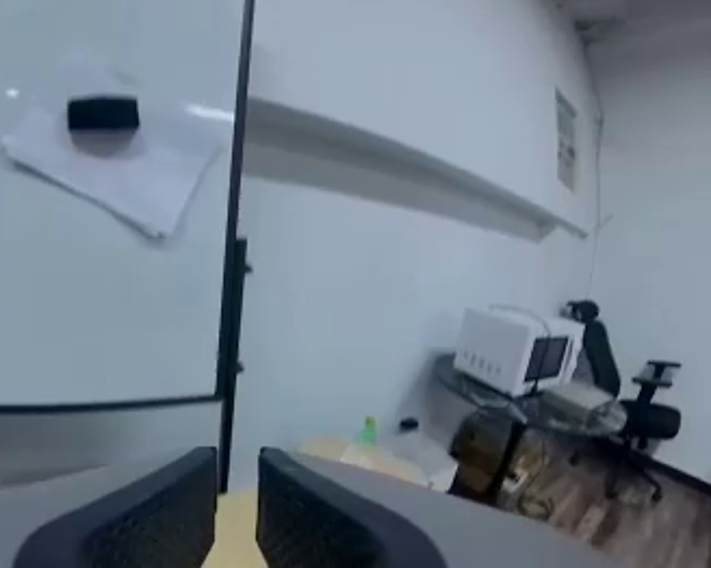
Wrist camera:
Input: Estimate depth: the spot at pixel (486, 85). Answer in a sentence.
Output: The spot at pixel (486, 85) sits about 133.0 centimeters away.
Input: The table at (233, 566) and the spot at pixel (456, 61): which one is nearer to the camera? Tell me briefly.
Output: the table at (233, 566)
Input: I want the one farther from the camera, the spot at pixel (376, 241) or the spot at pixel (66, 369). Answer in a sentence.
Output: I think the spot at pixel (376, 241).
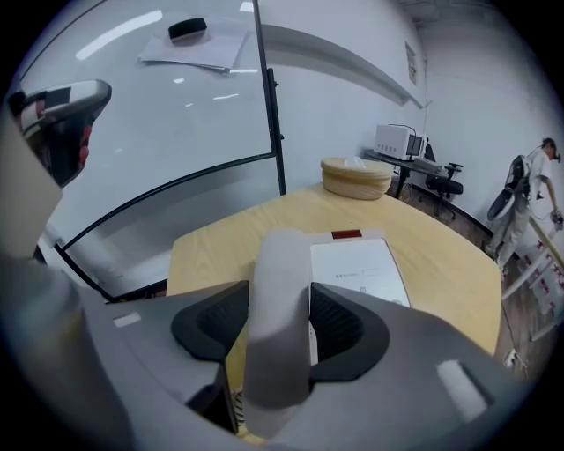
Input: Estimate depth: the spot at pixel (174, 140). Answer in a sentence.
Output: The spot at pixel (174, 140) sits about 31.5 centimeters away.
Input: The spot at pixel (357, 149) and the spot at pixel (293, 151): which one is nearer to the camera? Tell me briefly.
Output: the spot at pixel (293, 151)
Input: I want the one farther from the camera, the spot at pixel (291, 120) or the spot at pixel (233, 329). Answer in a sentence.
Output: I think the spot at pixel (291, 120).
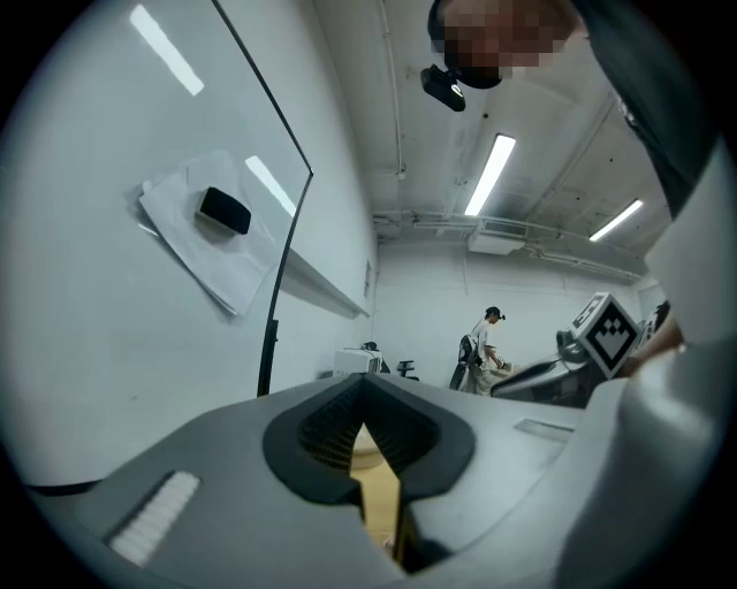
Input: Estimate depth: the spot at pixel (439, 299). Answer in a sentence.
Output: The spot at pixel (439, 299) sits about 312.4 centimeters away.
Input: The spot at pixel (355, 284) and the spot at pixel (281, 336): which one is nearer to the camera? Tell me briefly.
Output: the spot at pixel (281, 336)
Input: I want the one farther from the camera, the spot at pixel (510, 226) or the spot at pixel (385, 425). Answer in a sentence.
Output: I think the spot at pixel (510, 226).
